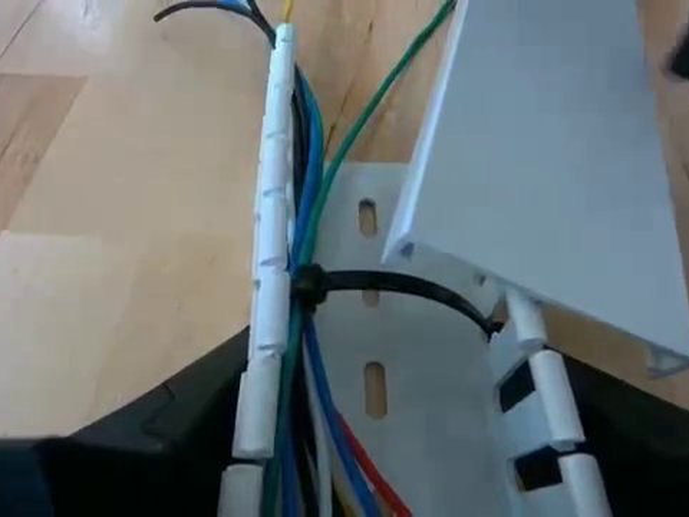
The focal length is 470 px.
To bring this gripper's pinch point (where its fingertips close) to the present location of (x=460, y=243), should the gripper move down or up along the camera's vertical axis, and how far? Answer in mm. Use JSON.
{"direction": "up", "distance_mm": 23}

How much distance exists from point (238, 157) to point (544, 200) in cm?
9.3

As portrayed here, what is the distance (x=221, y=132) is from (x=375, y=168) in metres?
0.053

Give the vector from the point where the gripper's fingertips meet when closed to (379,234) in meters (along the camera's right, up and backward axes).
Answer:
(0.002, 0.027, -0.029)

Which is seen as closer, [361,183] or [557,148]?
[557,148]

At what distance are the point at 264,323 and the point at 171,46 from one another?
0.466 feet

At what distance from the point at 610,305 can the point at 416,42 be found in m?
0.127

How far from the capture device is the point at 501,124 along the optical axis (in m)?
0.107

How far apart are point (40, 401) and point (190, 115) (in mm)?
100

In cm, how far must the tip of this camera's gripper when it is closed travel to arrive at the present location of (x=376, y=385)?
1.5

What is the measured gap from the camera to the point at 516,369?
0.087 meters

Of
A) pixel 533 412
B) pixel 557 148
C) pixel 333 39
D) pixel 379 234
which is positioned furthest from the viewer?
pixel 333 39

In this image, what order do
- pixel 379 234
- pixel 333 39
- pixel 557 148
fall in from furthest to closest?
pixel 333 39 → pixel 379 234 → pixel 557 148

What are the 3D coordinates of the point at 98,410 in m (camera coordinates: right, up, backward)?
(-0.060, -0.037, -0.112)

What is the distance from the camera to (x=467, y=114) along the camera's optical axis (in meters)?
0.106

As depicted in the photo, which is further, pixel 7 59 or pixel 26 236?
pixel 7 59

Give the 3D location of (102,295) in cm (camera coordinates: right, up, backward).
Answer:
(-6.7, -1.0, -12.6)

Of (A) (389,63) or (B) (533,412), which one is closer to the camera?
(B) (533,412)

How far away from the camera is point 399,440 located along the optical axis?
113 mm

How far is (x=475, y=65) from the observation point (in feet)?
0.371

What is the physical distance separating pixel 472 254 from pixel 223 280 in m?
0.069

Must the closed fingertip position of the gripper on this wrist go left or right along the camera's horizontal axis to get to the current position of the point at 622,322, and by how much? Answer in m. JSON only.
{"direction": "right", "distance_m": 0.045}

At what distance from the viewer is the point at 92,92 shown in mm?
167

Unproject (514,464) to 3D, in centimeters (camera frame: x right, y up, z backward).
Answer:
(3.3, -4.0, -8.9)

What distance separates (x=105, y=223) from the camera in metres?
0.138

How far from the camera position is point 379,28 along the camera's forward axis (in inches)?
7.21

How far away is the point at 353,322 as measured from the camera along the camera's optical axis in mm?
126
